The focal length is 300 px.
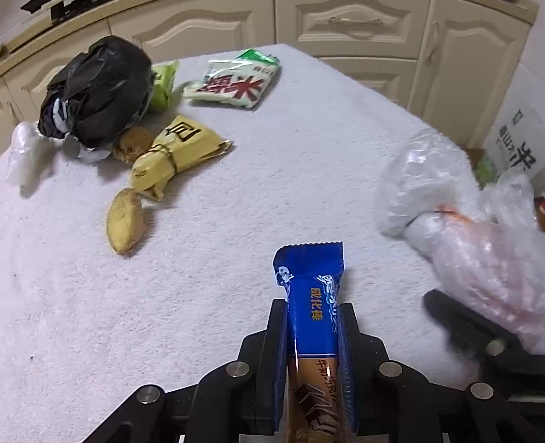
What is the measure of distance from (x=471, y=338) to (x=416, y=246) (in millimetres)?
57

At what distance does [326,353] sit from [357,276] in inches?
1.92

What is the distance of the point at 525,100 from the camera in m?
0.59

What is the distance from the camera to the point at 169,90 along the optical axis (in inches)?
9.71

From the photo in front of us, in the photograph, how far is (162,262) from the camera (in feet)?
0.51

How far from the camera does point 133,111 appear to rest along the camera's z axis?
194mm

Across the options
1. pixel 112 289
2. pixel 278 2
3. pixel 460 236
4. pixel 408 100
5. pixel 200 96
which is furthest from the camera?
pixel 408 100

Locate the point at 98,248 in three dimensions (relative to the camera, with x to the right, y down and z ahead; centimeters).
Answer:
(-10.9, 1.5, 16.7)

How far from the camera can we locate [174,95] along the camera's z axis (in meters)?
0.26

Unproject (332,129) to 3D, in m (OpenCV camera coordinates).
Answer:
(0.041, -0.065, 0.205)

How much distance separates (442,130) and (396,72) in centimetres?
30.1

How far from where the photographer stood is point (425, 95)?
2.472ft

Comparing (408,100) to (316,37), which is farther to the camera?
(408,100)

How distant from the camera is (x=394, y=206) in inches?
5.81

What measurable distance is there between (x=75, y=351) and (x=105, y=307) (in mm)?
31

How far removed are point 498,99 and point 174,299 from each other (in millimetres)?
1084

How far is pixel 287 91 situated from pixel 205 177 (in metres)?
0.11

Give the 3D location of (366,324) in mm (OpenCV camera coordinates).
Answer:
(39, 44, 120)

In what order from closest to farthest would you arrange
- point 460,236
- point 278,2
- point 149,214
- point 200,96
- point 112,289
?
point 460,236
point 112,289
point 149,214
point 200,96
point 278,2

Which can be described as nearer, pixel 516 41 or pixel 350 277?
pixel 350 277

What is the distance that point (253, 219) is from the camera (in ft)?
0.54

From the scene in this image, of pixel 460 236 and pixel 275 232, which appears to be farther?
pixel 275 232

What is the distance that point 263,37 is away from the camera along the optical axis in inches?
24.05
